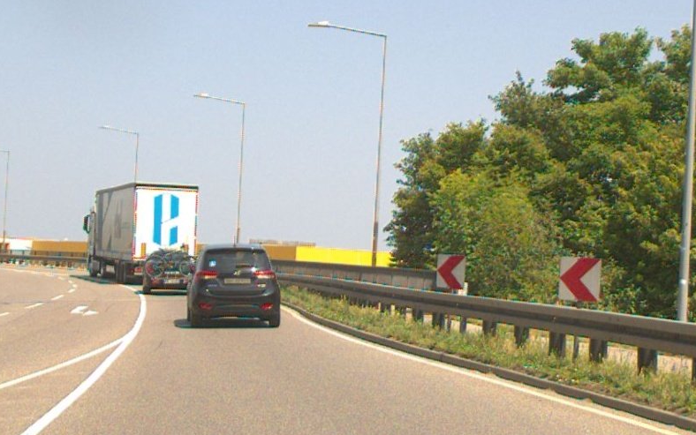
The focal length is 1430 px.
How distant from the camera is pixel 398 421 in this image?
12.8 metres

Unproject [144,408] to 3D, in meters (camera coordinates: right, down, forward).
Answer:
(-1.97, 1.76, 13.76)

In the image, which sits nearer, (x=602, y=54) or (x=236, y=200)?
(x=602, y=54)

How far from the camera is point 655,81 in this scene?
45.2 metres

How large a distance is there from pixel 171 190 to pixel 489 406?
144 feet

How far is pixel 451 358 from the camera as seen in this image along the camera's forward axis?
19.4 meters

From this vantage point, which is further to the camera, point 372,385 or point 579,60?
point 579,60

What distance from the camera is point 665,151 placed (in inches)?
1429

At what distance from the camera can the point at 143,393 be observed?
15.1 meters

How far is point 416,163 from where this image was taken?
48620 mm

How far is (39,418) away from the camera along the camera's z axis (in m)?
12.8

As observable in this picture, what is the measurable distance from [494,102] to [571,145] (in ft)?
9.23

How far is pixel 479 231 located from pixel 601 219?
3964 mm

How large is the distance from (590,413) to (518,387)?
2.41 metres

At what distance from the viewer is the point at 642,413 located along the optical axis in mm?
13415

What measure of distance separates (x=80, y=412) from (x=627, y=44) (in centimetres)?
3645

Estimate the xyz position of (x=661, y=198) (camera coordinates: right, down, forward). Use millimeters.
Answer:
(7350, -409, 33513)

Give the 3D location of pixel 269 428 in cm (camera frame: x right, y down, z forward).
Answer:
(-67, 173, 1221)

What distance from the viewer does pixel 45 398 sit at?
48.0ft

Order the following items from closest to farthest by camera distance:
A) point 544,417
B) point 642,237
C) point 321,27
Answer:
point 544,417, point 642,237, point 321,27

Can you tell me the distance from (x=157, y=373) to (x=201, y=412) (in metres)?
4.22

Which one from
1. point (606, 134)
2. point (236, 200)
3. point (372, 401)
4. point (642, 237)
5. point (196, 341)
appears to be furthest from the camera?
point (236, 200)

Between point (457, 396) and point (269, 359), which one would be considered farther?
point (269, 359)
